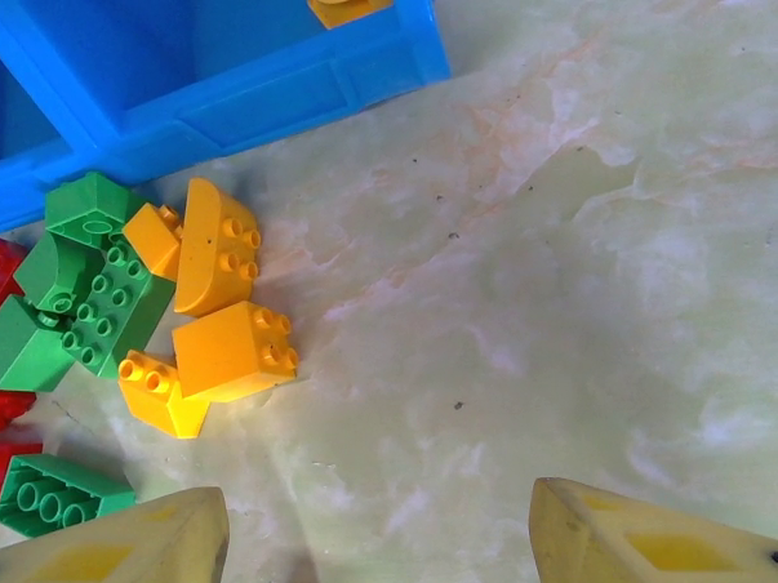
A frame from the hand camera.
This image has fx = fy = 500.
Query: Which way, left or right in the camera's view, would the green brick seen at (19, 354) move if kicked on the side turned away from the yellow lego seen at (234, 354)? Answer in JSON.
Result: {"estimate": "right"}
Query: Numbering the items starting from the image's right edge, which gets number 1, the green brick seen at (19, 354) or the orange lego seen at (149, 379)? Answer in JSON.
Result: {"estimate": "the orange lego"}
